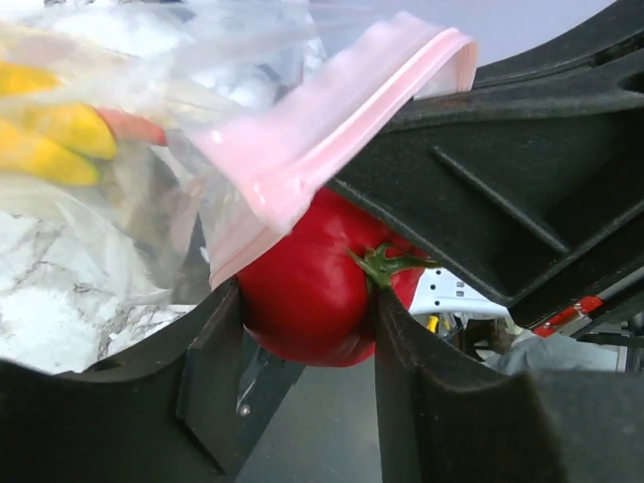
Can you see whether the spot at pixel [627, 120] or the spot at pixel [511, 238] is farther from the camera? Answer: spot at pixel [511, 238]
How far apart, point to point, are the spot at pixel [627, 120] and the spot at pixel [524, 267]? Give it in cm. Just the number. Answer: 4.4
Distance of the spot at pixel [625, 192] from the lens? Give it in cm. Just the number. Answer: 9.8
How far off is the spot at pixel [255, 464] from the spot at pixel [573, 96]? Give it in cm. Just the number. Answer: 50.1
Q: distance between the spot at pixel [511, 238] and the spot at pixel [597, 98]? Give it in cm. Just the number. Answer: 4.3
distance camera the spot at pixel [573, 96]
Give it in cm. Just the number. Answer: 8.8
